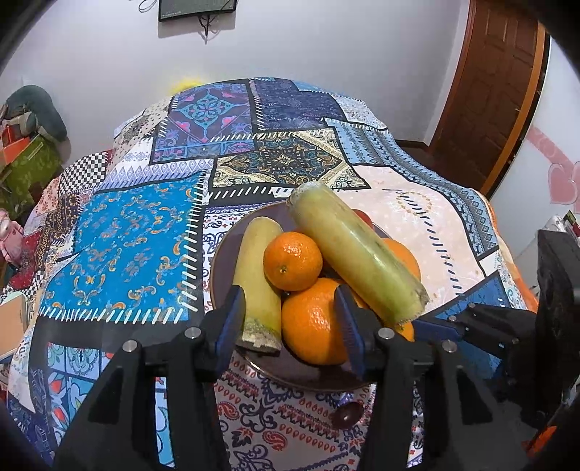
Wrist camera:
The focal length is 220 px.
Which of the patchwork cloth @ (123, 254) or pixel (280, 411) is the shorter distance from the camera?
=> pixel (280, 411)
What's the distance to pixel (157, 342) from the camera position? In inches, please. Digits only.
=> 5.5
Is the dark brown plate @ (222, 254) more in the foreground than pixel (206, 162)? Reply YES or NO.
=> YES
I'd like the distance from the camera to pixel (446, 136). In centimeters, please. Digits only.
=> 157.6
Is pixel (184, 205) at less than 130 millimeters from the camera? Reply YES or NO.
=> NO
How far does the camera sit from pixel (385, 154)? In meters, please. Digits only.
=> 0.432
